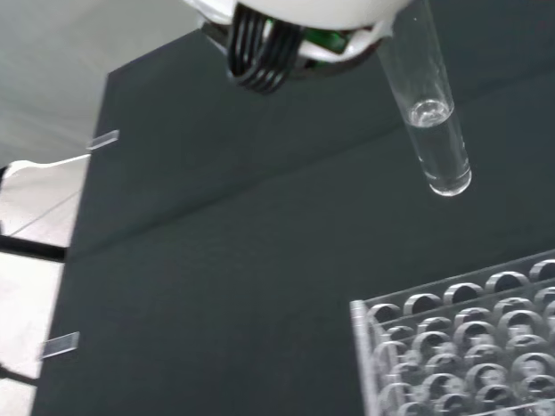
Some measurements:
Prompt: The spot at pixel (368, 283) — depth?
Response: 42 cm

Prompt: How distant is the rack at (474, 348) from the spot at pixel (368, 283)?
Response: 9 cm

Prompt: Looking at this photo, what's the depth of the rack at (474, 348)?
Response: 36 cm

Prompt: How far into the scene is the spot at pixel (14, 28), counting from the camera?
Response: 109 cm

